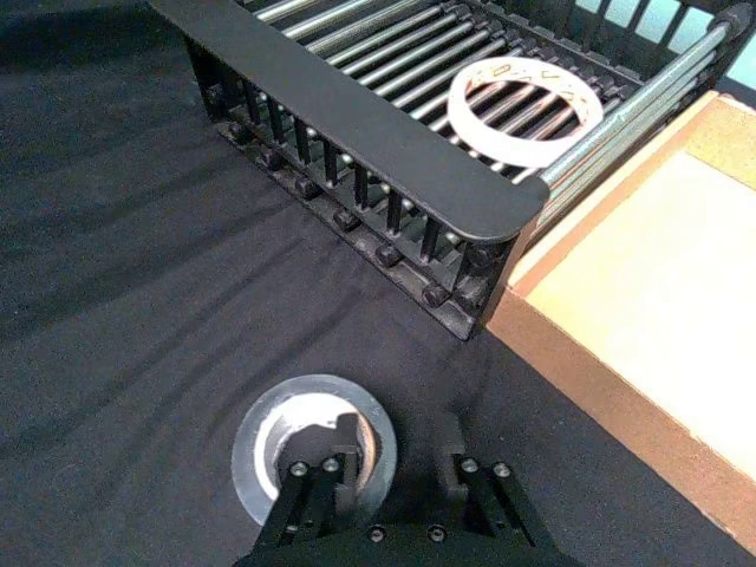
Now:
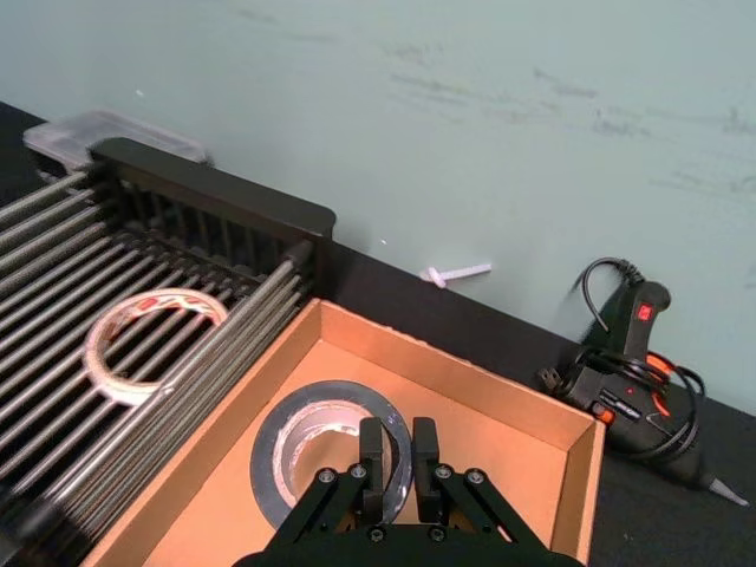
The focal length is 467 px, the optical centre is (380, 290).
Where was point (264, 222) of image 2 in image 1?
out of view
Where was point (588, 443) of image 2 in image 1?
out of view
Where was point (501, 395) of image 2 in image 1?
out of view
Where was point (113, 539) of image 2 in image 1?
[536, 256]
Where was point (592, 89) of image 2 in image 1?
out of view
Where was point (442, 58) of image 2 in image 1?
out of view
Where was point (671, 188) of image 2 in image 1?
out of view
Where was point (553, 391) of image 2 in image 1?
out of view
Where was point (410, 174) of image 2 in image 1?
out of view
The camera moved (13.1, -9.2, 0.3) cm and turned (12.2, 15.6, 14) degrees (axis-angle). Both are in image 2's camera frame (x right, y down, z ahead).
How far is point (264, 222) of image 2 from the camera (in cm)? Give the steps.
In image 1: out of view, so can't triangulate
Estimated depth: about 31.9 cm
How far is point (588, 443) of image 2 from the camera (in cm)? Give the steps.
In image 1: out of view, so can't triangulate
Estimated depth: about 26.8 cm
